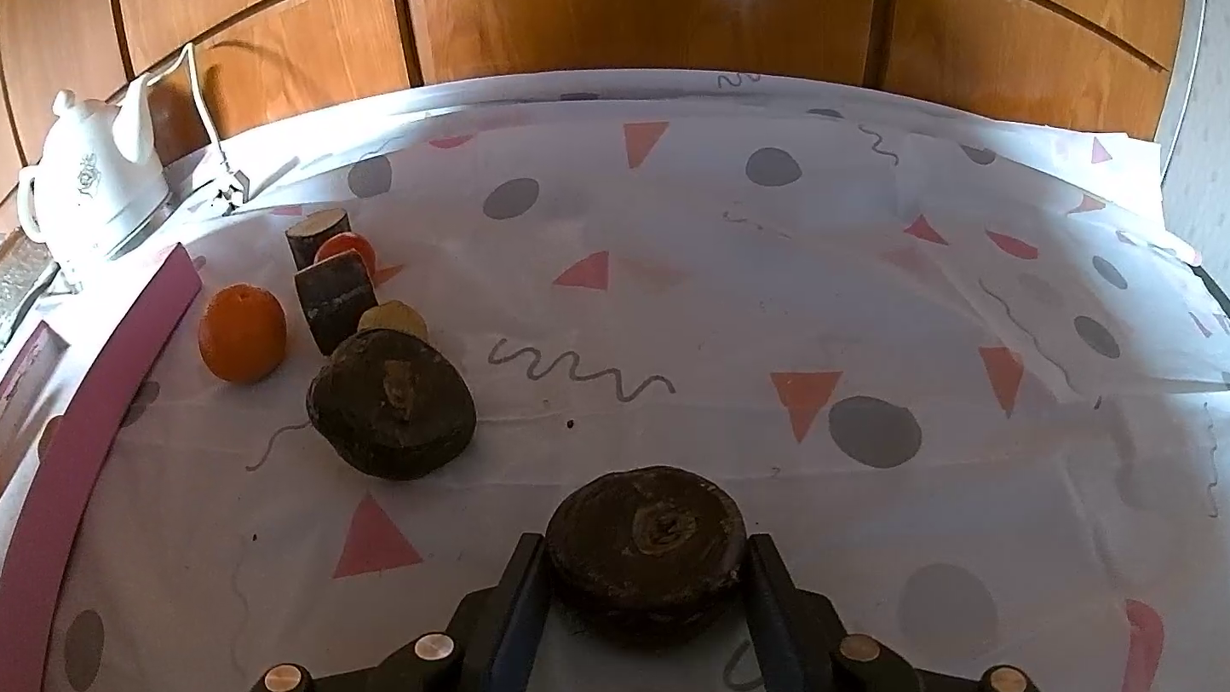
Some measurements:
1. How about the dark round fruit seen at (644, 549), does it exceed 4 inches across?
No
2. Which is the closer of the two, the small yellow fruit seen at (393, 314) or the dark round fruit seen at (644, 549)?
The dark round fruit
